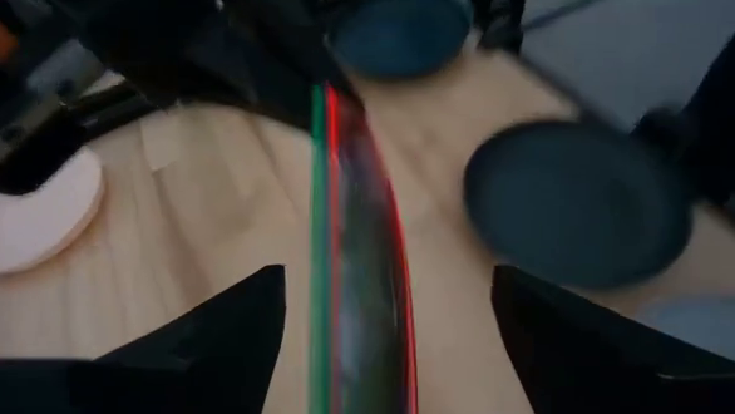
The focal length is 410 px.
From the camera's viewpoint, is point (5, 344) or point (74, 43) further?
point (5, 344)

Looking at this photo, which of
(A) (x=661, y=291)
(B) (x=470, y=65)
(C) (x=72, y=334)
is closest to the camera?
(A) (x=661, y=291)

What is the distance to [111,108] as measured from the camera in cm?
57.8

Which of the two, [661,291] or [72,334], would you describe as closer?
[661,291]

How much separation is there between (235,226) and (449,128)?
0.880 ft

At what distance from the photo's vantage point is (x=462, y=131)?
0.47m

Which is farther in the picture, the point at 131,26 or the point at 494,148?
the point at 494,148

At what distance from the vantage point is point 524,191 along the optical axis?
41.1 cm

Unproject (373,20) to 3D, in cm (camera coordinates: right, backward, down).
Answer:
(0.8, -59.9, -27.3)

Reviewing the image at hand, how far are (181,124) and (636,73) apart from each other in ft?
5.46

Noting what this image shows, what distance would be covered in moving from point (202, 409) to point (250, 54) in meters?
0.10

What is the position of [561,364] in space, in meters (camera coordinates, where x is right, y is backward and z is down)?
(0.037, -0.077, 0.030)

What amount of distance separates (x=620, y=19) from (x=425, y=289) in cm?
192.8

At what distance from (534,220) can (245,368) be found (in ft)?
1.20

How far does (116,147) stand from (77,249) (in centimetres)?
15.8

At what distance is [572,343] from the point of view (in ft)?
0.24

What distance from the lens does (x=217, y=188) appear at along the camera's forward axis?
478mm

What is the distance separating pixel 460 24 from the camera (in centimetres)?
55.1

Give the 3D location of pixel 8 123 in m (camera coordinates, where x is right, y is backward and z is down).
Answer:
(-0.112, -0.124, -0.026)

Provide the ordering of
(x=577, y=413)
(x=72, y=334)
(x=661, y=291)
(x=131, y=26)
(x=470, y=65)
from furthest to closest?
1. (x=470, y=65)
2. (x=72, y=334)
3. (x=661, y=291)
4. (x=131, y=26)
5. (x=577, y=413)

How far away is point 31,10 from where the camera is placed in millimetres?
122

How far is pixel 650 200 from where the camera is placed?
1.259 feet

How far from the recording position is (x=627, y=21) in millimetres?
1731
